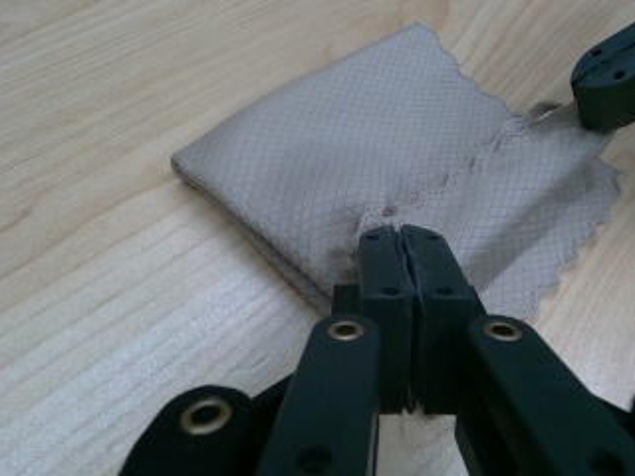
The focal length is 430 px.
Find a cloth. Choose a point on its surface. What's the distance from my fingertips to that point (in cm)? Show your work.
Where the fingertips would meet: at (392, 266), depth ≈ 11.4 cm
Cloth: at (380, 143), depth ≈ 16.0 cm
Forward = object depth - fingertip depth = 16.0 - 11.4 = 4.6 cm
Right of the fingertips ≈ 0.0 cm
Down from the fingertips ≈ -4.3 cm
Total distance = sqrt(forward^2 + right^2 + down^2) = sqrt(4.6^2 + 0.0^2 + (-4.3)^2) = 6.3 cm
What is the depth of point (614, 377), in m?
0.13
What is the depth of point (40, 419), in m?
0.10
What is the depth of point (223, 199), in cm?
12.3
